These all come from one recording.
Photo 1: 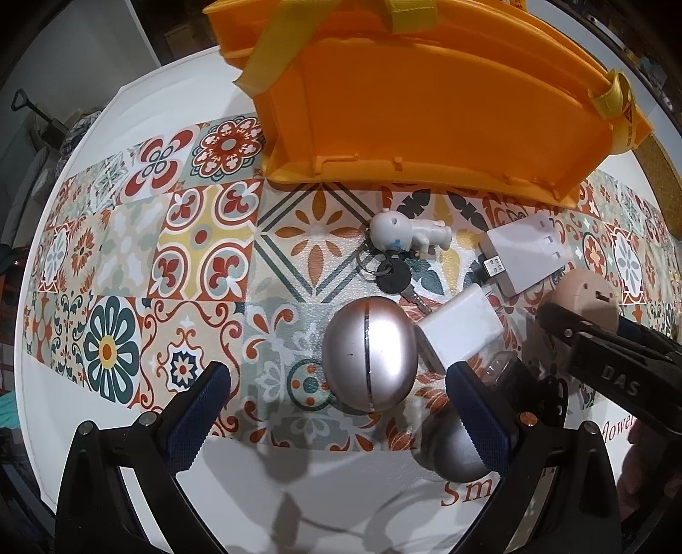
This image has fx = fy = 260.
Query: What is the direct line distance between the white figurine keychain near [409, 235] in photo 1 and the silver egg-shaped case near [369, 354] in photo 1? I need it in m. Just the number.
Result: 0.074
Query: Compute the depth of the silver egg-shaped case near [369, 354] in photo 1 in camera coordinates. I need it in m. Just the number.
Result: 0.128
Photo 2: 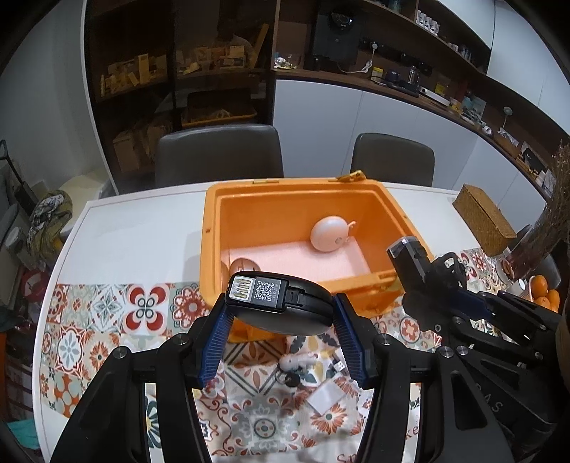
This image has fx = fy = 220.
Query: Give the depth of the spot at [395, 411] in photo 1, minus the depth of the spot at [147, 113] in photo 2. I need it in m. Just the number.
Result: -0.794
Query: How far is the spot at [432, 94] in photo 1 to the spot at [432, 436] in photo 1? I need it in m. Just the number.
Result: 0.190
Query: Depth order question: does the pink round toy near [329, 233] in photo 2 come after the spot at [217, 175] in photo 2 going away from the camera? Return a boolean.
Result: false
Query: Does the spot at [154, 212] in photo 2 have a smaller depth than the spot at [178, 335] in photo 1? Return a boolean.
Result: false
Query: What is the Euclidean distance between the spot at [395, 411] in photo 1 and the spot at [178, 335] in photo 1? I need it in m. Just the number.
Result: 0.155
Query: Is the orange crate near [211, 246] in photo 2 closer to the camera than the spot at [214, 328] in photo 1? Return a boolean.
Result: false
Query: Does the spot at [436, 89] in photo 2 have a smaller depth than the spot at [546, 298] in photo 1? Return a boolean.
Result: false
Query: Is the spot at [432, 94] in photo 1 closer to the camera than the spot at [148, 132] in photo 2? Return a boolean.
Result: true
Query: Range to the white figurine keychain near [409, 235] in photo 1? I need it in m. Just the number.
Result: 0.150
